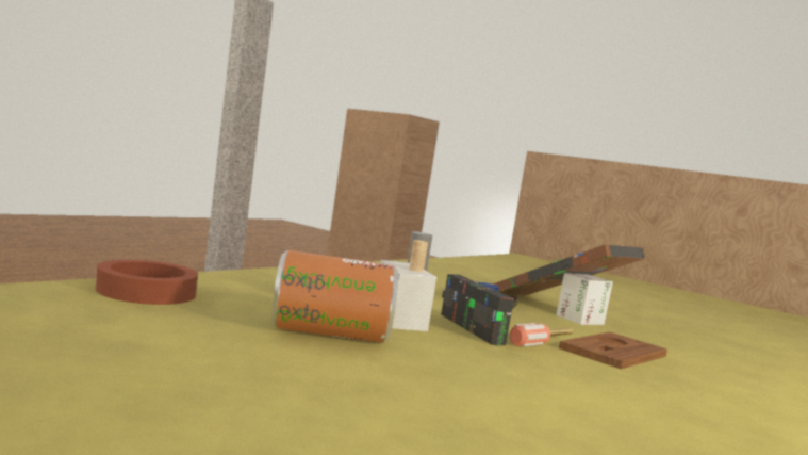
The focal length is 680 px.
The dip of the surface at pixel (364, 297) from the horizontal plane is 74°.
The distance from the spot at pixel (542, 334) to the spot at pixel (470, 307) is 8.1 centimetres.
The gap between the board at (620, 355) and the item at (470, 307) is 6.5 centimetres.
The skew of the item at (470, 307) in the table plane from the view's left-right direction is 66°.
